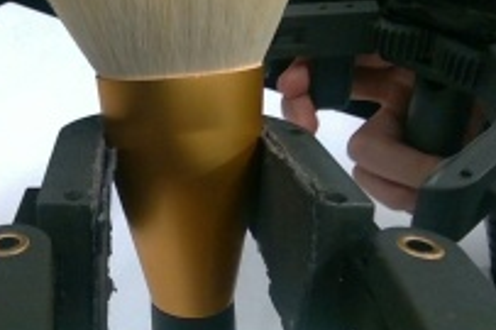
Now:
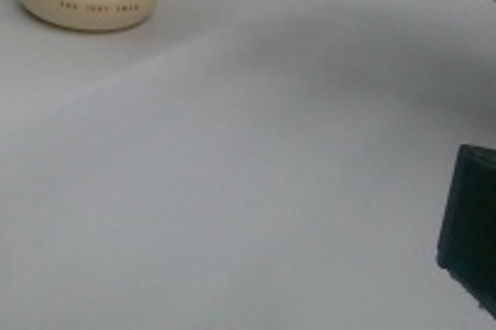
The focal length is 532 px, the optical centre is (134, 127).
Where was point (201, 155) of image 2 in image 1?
out of view
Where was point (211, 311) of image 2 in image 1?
out of view
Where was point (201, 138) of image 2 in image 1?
out of view
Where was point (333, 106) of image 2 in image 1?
out of view
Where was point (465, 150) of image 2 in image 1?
on the gripper
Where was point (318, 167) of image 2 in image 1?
out of view
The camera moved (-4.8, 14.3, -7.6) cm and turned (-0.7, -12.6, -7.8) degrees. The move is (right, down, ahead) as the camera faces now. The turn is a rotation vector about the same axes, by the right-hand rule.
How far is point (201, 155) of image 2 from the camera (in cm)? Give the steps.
Same point in image 1: out of view, so can't triangulate
Depth ≈ 27.4 cm
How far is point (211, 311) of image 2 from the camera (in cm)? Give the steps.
Same point in image 1: out of view, so can't triangulate
Depth ≈ 19.9 cm
